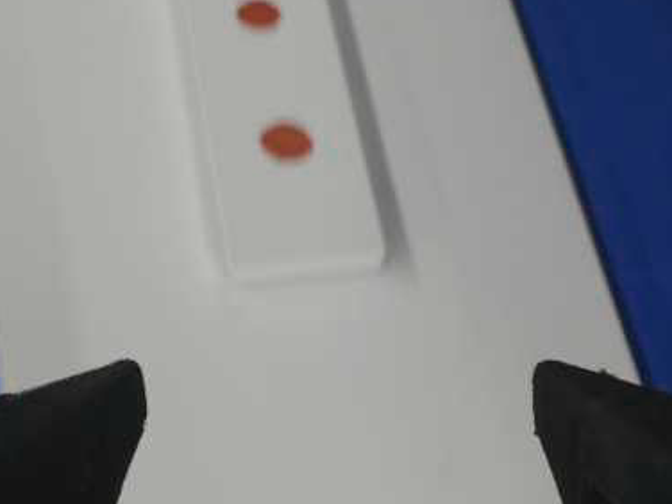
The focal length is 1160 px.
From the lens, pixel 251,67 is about 0.448 metres away.
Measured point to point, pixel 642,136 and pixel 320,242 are 0.144 metres apart.
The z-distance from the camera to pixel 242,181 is 0.424 metres.
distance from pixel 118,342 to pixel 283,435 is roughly 0.065 metres
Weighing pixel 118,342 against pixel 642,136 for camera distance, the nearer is pixel 118,342.
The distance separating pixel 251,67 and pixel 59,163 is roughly 0.080 metres.
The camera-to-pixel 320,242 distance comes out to 0.412 metres.
